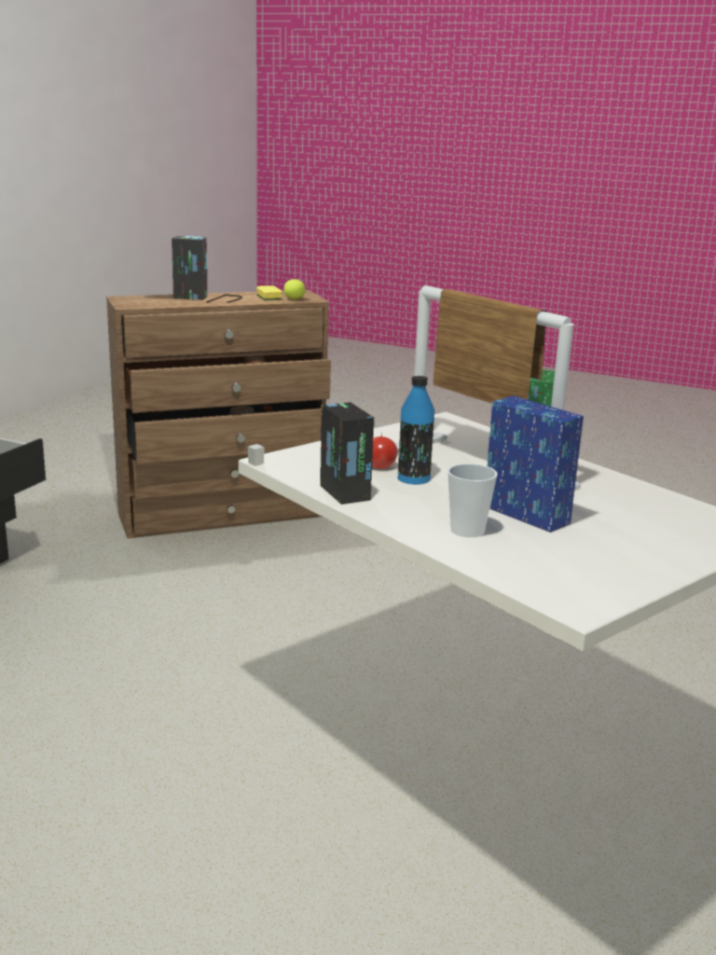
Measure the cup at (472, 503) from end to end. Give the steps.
Real span ≈ 12.9 cm
Edge pixels: (472, 463), (472, 537)
Span in the image = 537 − 463 = 74 px
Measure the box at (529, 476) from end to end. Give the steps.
Real span ≈ 21.1 cm
Edge pixels: (524, 522), (538, 403)
Span in the image = √((538 − 524)² + (522 − 403)²) = 120 px
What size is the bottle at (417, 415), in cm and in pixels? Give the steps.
Real span ≈ 20.8 cm
Edge pixels: (413, 484), (420, 376)
Span in the image = √((420 − 413)² + (484 − 376)²) = 108 px
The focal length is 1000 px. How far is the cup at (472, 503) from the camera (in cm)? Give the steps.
Distance from the camera = focal length × real span / span in the image = 1000 × 12.9 / 74 = 174.3 cm
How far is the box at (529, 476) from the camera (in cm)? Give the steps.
Distance from the camera = focal length × real span / span in the image = 1000 × 21.1 / 120 = 175.8 cm
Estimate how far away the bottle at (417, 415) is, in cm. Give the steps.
Distance from the camera = focal length × real span / span in the image = 1000 × 20.8 / 108 = 192.6 cm
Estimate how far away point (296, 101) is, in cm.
552.6
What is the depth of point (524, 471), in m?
1.741
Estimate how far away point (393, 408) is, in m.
4.575
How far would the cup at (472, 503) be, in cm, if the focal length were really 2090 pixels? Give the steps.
Distance from the camera = focal length × real span / span in the image = 2090 × 12.9 / 74 = 364.3 cm
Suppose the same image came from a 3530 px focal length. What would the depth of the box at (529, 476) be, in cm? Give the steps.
Distance from the camera = focal length × real span / span in the image = 3530 × 21.1 / 120 = 620.7 cm
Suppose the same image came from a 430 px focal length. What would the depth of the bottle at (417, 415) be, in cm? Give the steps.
Distance from the camera = focal length × real span / span in the image = 430 × 20.8 / 108 = 82.8 cm
